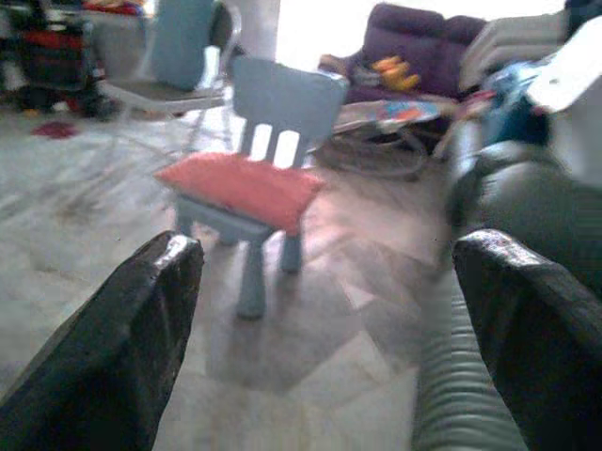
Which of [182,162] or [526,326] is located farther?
[182,162]

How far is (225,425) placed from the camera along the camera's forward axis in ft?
2.667

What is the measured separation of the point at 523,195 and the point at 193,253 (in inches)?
28.65

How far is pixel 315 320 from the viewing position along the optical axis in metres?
1.077

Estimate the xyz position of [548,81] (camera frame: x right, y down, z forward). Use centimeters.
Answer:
(57.1, -32.3, 87.4)

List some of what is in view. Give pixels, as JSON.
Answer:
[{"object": "yellow toy", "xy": [395, 67]}, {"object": "purple couch", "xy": [413, 43]}]

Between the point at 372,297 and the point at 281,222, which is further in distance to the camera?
the point at 372,297

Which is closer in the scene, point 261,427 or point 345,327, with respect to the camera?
point 261,427

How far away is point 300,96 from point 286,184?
0.249m

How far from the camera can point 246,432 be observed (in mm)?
807

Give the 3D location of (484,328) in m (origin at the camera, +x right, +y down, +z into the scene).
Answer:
(0.042, 0.024, 0.086)

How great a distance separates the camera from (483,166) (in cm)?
99.2

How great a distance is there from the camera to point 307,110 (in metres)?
1.044

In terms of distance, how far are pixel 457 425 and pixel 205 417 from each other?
56.6 cm

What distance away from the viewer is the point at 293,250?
48.13 inches

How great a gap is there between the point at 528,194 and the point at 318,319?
0.626m

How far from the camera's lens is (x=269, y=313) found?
3.536ft

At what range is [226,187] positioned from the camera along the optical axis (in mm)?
980
